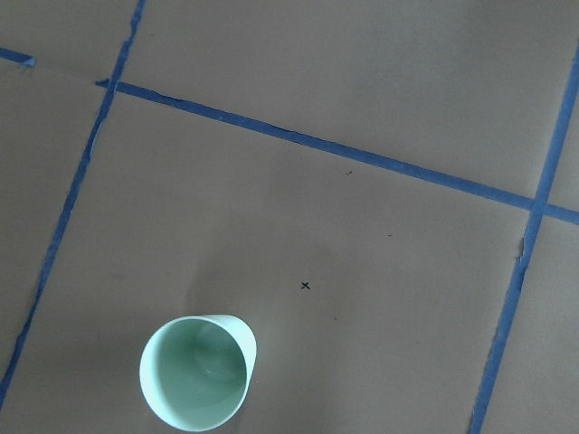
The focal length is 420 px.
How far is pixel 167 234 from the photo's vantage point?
1.245 ft

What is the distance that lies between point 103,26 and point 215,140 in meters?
0.17

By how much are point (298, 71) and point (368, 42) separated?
0.07 m

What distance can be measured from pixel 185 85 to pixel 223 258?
0.17m

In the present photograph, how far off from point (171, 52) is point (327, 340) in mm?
301

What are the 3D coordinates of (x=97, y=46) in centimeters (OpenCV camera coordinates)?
(-18.9, -16.5, 40.8)

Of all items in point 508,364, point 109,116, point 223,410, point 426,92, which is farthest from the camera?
point 109,116

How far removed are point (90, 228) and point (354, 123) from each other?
260 mm

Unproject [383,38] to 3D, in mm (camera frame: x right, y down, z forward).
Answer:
(83, -159, 375)

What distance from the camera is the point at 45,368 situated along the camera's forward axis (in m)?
0.38

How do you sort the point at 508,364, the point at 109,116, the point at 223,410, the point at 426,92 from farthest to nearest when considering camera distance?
1. the point at 109,116
2. the point at 426,92
3. the point at 508,364
4. the point at 223,410

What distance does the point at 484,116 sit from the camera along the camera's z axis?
358mm

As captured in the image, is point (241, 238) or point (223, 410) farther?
point (241, 238)

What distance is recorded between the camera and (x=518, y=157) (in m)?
0.35

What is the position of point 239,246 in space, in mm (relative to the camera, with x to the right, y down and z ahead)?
(-46, 27, 371)

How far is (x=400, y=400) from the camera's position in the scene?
13.52 inches

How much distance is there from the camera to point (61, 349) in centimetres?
38.0

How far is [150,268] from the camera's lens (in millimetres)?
378

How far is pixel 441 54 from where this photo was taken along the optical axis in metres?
0.37

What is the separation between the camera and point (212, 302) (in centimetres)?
36.9

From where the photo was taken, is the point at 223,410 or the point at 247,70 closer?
the point at 223,410

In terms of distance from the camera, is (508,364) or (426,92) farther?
(426,92)

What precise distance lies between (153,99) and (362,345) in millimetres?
293
